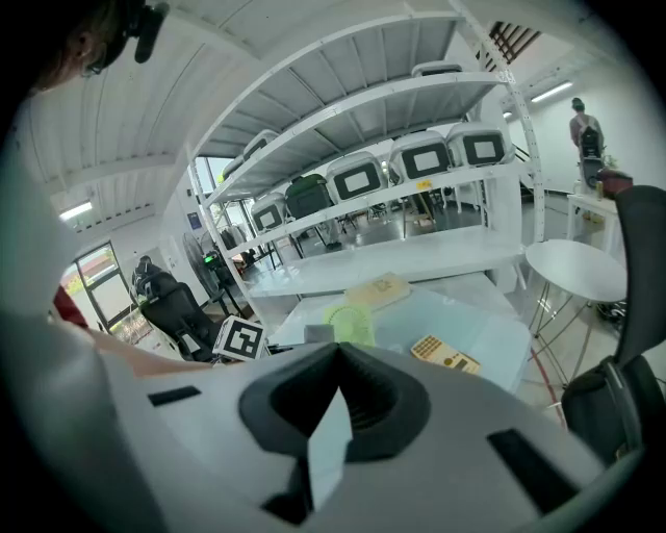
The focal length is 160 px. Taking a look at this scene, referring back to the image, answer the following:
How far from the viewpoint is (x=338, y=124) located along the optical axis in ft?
2.18

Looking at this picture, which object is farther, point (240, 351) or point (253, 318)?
point (253, 318)

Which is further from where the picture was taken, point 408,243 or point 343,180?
point 408,243

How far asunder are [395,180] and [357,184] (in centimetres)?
23.5

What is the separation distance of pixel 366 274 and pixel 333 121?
82.6 cm

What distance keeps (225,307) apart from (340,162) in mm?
1568

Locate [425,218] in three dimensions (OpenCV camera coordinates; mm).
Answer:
(1309, -793, 2242)

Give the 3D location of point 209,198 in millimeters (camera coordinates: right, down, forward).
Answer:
(-941, -509, 896)

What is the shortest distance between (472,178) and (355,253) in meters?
0.94

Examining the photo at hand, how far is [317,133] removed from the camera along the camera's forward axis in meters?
0.68

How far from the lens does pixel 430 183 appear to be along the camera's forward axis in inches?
21.96

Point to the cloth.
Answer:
[319,333]

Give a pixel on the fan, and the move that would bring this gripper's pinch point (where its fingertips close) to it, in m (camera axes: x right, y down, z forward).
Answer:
(351, 322), offset (0.034, 0.086, 0.297)

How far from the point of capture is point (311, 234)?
4468 mm

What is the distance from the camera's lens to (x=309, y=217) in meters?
0.77

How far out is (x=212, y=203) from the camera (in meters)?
0.95

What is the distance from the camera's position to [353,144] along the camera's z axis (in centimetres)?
103.6

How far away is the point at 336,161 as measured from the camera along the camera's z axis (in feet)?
2.65

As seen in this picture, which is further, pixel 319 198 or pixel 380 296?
pixel 319 198
